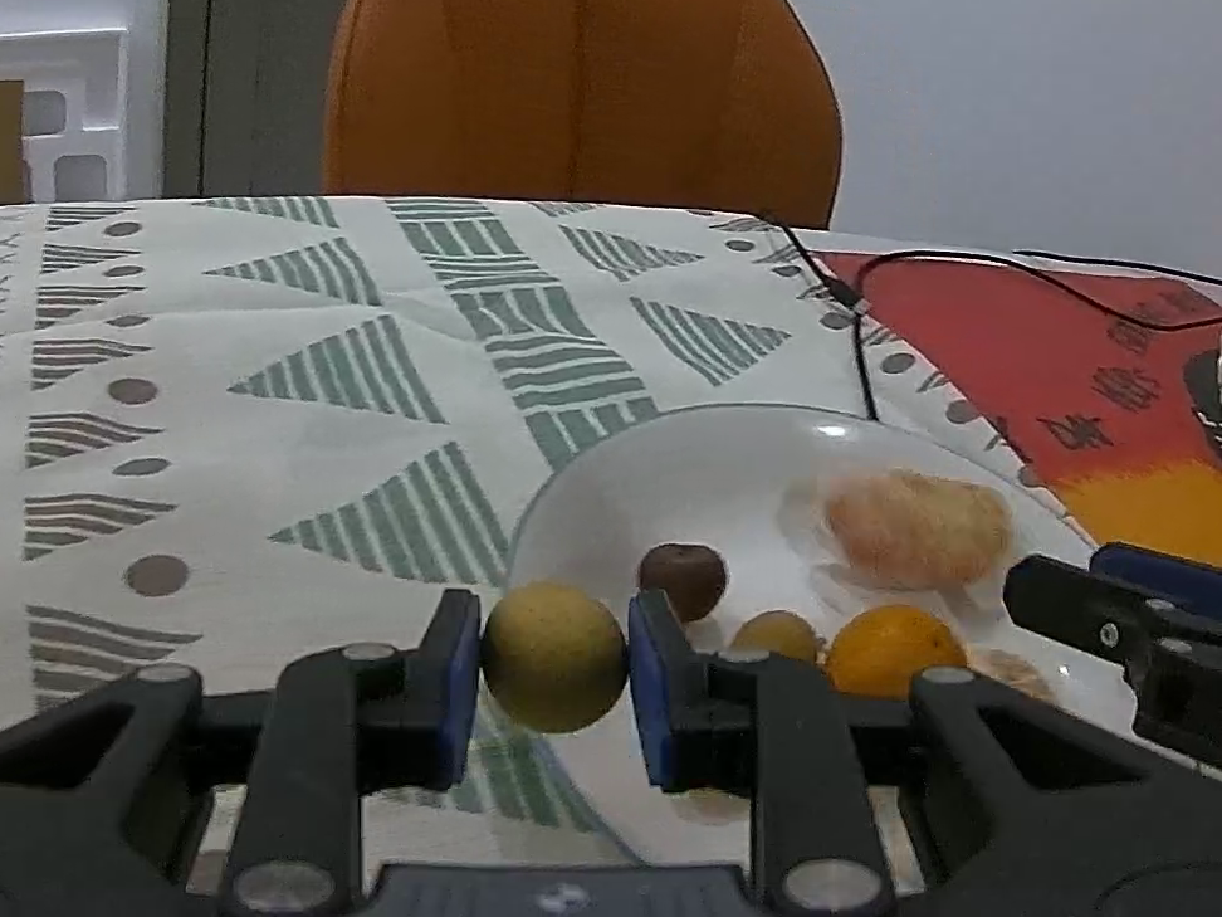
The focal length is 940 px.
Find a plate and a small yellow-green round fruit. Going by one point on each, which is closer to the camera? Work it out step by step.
Plate: pixel (732, 479), depth ≈ 29.6 cm
Small yellow-green round fruit: pixel (551, 638), depth ≈ 13.0 cm
Comparison: 13.0 < 29.6
Answer: small yellow-green round fruit
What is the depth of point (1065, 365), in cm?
50.1
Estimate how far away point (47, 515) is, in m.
0.25
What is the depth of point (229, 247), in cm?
41.2
